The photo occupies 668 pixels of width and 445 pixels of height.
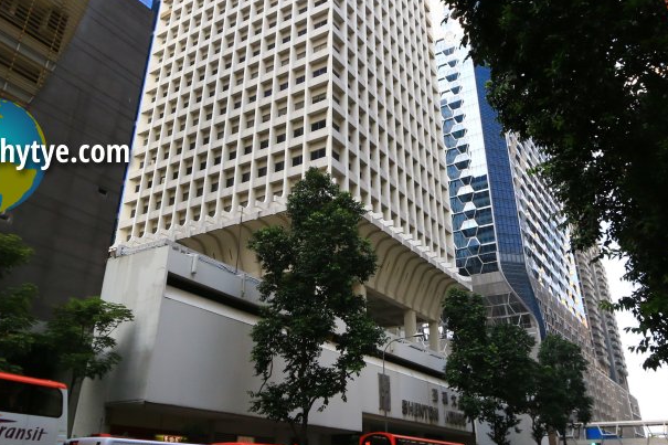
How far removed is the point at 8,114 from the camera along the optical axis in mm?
27771

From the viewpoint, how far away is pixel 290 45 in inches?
1839

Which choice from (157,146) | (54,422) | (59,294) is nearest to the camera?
(54,422)

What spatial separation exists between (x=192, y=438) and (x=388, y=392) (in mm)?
18231

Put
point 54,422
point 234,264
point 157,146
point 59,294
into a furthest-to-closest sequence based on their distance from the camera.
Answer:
point 157,146 > point 234,264 > point 59,294 > point 54,422

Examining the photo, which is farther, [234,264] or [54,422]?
[234,264]

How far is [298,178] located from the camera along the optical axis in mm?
41918

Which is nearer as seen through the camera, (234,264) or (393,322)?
(234,264)

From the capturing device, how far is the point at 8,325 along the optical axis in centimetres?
2178

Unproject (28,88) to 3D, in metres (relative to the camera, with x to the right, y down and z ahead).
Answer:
(-15.80, -6.94, 28.97)

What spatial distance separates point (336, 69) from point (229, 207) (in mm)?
13868

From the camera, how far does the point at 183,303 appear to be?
99.5ft

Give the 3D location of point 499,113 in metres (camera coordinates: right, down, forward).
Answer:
(3.04, -2.06, 10.65)

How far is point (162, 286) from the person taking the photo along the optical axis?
29.6 metres

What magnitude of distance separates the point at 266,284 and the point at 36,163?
13.0m

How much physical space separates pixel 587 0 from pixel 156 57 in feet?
191

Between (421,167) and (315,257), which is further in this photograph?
(421,167)

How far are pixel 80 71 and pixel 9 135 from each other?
6.03m

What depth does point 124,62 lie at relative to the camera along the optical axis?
1342 inches

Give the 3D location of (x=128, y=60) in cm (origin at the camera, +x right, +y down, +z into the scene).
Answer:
(-1263, -1001, 3441)

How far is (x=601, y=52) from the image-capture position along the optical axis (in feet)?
22.9

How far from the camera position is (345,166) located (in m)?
42.5

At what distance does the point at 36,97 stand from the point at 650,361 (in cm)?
2947
